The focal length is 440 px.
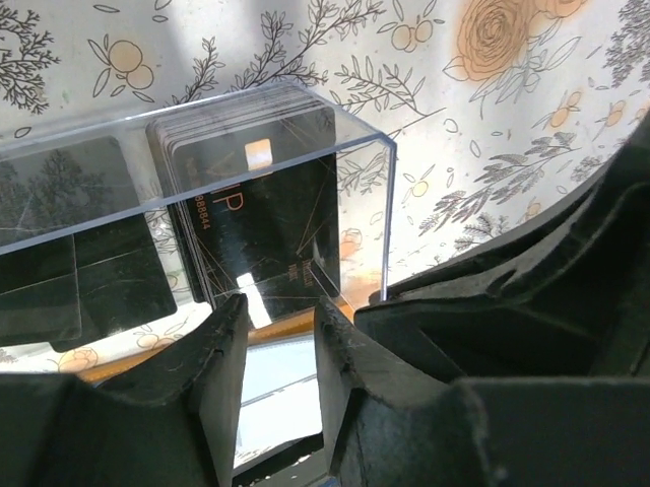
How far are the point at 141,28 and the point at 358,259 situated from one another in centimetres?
14.9

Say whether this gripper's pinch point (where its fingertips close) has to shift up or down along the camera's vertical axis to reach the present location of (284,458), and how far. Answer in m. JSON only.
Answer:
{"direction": "down", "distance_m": 0.142}

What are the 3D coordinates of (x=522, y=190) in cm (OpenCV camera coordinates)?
(11.5, -3.1, 26.8)

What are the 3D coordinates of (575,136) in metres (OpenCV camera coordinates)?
(0.142, -0.061, 0.262)

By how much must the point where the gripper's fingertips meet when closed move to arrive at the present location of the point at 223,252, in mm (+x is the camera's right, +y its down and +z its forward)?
(-21, -17, 6)

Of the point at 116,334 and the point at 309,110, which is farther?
the point at 116,334

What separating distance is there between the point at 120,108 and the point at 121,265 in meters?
0.063

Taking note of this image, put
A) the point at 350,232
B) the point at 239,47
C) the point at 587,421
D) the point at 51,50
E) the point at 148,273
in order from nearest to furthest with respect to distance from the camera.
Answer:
the point at 587,421 < the point at 51,50 < the point at 239,47 < the point at 148,273 < the point at 350,232

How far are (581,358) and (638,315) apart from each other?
2.4cm

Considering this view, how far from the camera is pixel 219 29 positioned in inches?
5.62

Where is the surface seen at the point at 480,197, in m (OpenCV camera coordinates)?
(0.087, -0.026, 0.254)

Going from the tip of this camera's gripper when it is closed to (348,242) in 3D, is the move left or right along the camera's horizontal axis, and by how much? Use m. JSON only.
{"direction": "right", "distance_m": 0.028}

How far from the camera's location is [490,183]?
251 mm

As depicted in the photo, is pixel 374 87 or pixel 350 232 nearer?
pixel 374 87

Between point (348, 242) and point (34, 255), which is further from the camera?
point (348, 242)

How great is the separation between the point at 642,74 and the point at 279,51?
219 mm

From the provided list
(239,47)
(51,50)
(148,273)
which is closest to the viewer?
(51,50)

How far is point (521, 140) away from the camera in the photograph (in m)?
0.243

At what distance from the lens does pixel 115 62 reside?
0.133 metres

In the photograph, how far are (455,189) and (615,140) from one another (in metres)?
0.122

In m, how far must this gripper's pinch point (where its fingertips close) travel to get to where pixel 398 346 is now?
0.042

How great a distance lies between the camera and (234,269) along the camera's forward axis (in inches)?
6.35

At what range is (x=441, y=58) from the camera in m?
0.190

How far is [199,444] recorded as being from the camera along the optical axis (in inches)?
2.58

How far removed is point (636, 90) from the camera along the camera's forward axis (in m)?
0.264

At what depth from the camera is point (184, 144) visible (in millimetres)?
131

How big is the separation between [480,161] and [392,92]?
76mm
